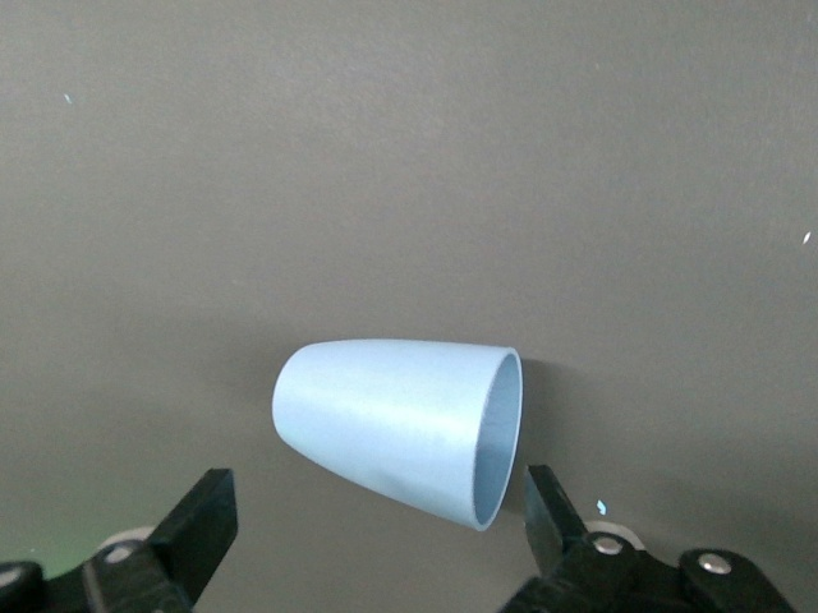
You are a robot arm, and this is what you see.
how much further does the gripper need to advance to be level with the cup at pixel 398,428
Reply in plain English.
The cup at pixel 398,428 lies ahead of the gripper tips, along the gripper axis, by 3.3 cm.
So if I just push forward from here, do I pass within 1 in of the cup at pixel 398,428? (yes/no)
Yes.
